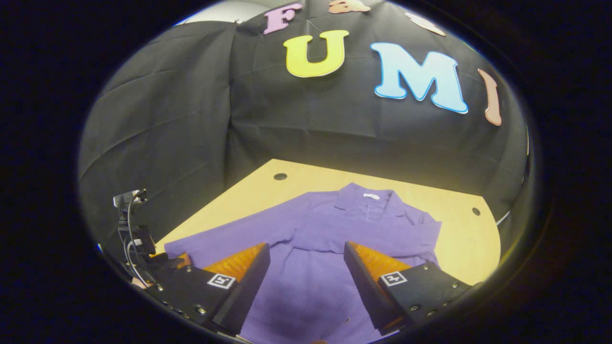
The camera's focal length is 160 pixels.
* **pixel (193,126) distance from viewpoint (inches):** 25.6
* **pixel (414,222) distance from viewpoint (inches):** 12.6
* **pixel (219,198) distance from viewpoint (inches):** 18.6
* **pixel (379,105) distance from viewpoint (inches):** 17.5
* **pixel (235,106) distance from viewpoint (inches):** 29.3
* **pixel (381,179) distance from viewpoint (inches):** 21.8
